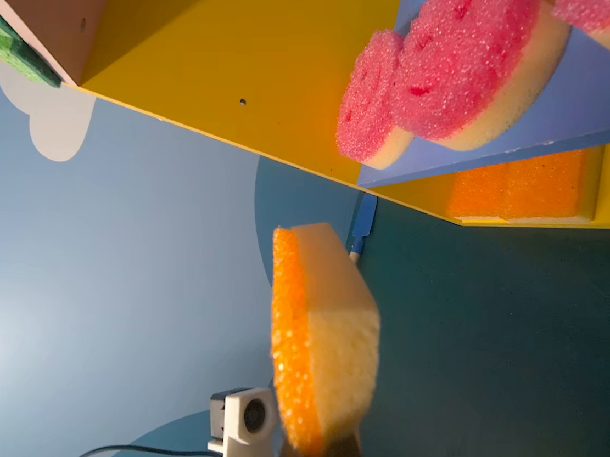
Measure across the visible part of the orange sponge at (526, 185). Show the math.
Actual size ≈ 13.4 cm
Edge pixels: (453, 187), (597, 185)
Size in pixels = √((597 − 453)² + (187 − 185)²) = 144 px
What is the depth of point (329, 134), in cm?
36.3
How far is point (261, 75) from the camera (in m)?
0.344
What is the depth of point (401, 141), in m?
0.287
